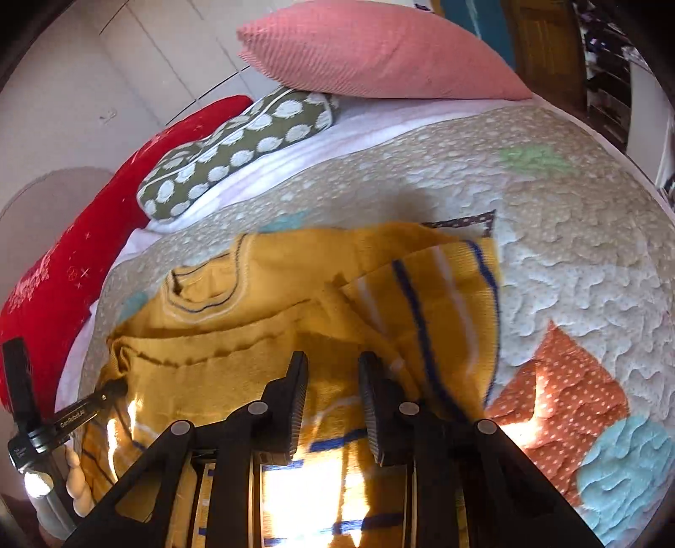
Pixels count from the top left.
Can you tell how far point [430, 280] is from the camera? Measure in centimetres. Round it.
12 centimeters.
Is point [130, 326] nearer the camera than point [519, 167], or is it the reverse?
Point [519, 167].
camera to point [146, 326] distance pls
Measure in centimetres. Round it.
24 centimeters.
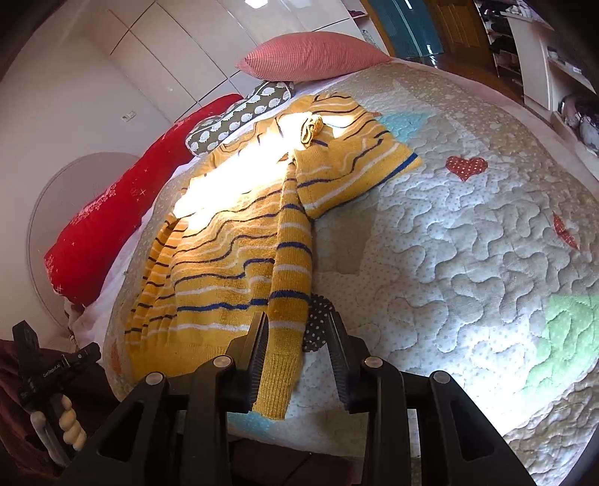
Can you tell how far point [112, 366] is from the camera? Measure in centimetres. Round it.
30 centimeters.
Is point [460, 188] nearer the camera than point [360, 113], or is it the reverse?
Point [460, 188].
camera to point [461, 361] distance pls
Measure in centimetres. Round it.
9 centimeters.
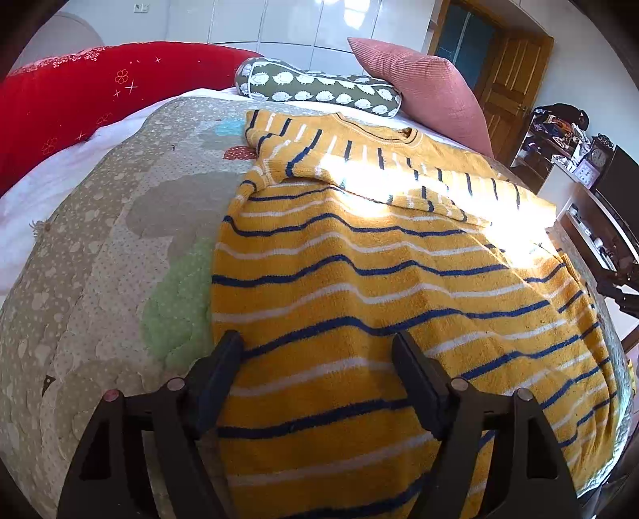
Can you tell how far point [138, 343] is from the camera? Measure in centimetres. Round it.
10 centimeters.
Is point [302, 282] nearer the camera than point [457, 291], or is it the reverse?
Point [302, 282].
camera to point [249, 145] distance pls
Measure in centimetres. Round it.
26 centimeters.
